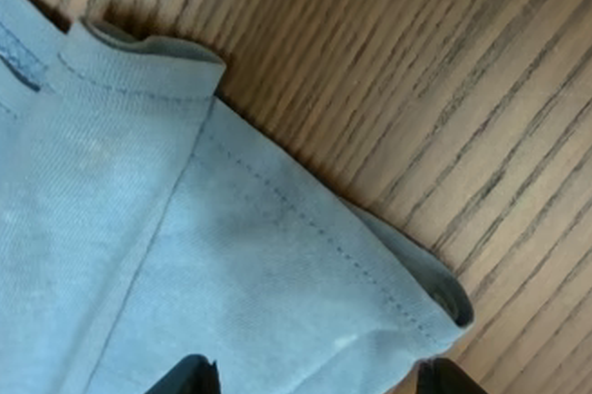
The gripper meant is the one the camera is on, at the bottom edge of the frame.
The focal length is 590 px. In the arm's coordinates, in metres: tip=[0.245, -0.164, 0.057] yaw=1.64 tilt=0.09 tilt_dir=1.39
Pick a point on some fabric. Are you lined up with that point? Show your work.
Fabric: at (33, 228)
Where the gripper would land: (293, 199)
Offset right in the picture: about -0.067 m
Offset up in the picture: about -0.006 m
Picture right, in the arm's axes = (cos(yaw), sin(yaw)) = (cos(1.64), sin(1.64)) = (-0.069, 0.998)
Picture up, in the arm's axes = (-sin(yaw), cos(yaw)) = (-0.998, -0.069)
Move = offset right * picture right + offset up * picture up = -0.067 * (-0.069, 0.998) + (-0.006) * (-0.998, -0.069) = (0.011, -0.066) m
Target = tip + move = (0.245, -0.164) + (0.011, -0.066) = (0.256, -0.230) m
Length of the move = sqrt(0.011^2 + (-0.066)^2) = 0.067 m
Lined up (within 0.02 m)? 0.067 >= 0.02, so no
